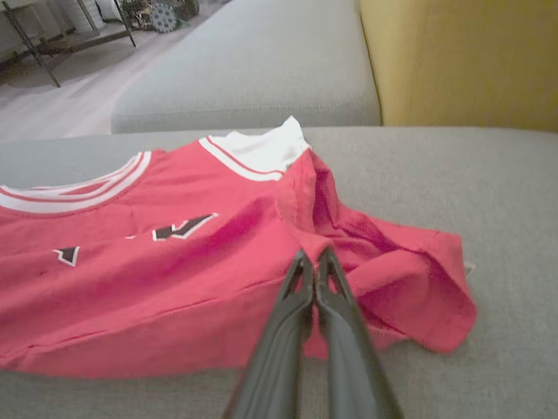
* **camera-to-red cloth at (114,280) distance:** 7.8 in
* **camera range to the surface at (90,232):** 10.2 in
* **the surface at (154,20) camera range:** 97.4 in
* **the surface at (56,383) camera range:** 7.6 in
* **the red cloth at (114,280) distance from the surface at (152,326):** 2.5 in
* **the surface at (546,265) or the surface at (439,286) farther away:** The surface at (546,265)
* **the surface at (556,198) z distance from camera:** 9.4 in
